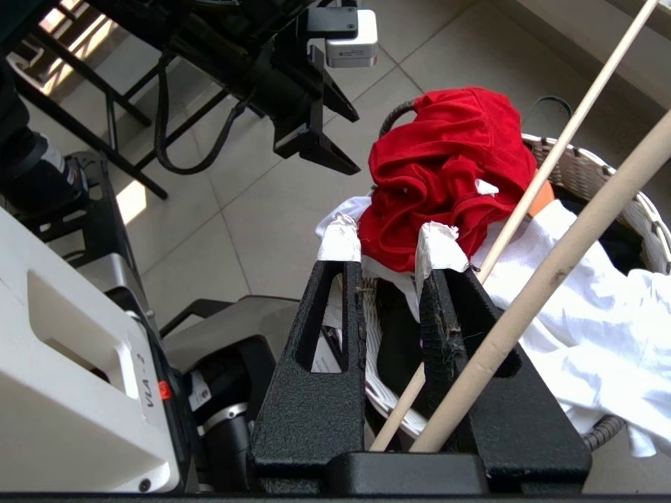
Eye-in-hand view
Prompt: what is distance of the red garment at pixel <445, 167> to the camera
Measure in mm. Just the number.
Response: 452

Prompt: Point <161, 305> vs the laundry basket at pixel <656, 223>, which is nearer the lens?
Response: laundry basket at pixel <656, 223>

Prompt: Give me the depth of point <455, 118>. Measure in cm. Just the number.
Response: 48.2

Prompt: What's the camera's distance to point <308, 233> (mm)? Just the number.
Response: 1091

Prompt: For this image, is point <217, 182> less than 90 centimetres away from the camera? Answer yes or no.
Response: no

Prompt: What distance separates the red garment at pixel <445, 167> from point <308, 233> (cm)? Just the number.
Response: 66.3

